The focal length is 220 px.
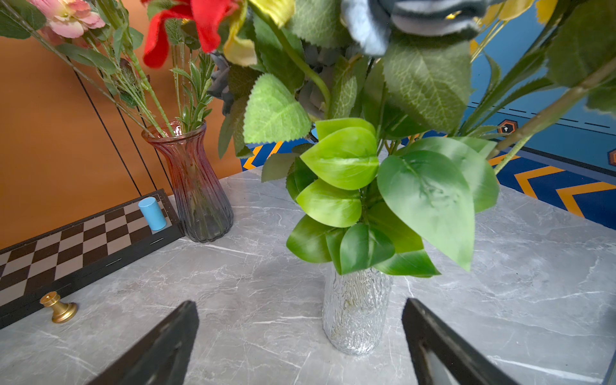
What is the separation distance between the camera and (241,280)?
1.226 feet

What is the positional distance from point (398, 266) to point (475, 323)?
26.1 cm

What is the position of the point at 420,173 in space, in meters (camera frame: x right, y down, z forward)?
(0.067, -0.008, 0.121)

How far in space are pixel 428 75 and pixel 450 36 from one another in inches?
0.65

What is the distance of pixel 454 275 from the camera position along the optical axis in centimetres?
36.1

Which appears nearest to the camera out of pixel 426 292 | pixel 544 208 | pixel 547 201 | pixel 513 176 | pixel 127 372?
pixel 127 372

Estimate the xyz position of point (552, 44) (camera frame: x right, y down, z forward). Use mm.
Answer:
(126, -68, 108)

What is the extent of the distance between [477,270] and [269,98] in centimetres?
44.4

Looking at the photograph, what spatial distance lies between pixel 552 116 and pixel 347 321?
0.241 meters

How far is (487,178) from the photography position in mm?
120

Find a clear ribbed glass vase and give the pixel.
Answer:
(356, 313)

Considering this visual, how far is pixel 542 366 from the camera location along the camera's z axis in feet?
0.862

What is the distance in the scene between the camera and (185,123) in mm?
326

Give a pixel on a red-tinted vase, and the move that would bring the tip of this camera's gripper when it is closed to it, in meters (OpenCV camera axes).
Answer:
(197, 186), offset (-0.190, -0.054, 0.298)

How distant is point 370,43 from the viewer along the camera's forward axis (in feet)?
0.303

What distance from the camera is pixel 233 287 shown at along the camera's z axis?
0.363m

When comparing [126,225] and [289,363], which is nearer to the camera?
[289,363]

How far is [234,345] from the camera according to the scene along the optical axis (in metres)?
0.297
